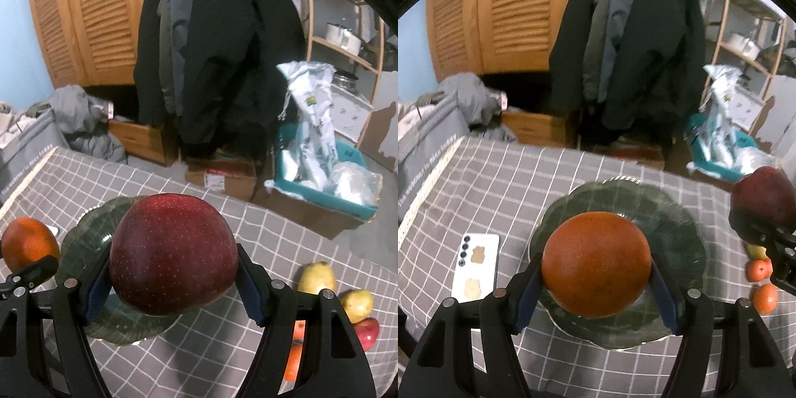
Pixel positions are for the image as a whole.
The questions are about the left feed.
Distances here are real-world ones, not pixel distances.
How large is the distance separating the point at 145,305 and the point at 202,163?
71.3 centimetres

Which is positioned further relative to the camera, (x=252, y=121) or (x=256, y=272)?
(x=252, y=121)

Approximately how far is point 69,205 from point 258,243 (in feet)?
1.31

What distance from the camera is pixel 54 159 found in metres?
0.42

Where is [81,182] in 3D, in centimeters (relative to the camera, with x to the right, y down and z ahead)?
(-28.1, -4.0, 38.8)

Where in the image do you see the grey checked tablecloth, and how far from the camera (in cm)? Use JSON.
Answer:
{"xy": [256, 232], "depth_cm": 30.3}

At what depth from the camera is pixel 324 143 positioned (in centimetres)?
39.9

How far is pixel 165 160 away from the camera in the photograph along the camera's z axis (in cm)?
87.0

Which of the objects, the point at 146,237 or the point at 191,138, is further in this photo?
the point at 191,138

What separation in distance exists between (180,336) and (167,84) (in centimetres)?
58.4

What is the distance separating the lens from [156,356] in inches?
7.38

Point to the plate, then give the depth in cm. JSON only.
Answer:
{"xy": [81, 242], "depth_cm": 28.2}

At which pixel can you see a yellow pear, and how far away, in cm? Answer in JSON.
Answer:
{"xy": [317, 277], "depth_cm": 21.8}

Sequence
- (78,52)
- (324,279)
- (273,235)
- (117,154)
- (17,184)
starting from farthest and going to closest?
(117,154) → (78,52) → (17,184) → (273,235) → (324,279)

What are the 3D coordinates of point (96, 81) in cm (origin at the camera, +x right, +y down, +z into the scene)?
(-43.6, -53.1, 62.8)

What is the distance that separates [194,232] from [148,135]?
0.79m

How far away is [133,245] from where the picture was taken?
72mm

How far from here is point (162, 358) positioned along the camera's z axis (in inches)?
7.22

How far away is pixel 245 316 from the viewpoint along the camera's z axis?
230 millimetres

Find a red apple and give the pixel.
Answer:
(370, 332)

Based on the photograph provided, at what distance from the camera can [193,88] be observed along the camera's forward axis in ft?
1.36
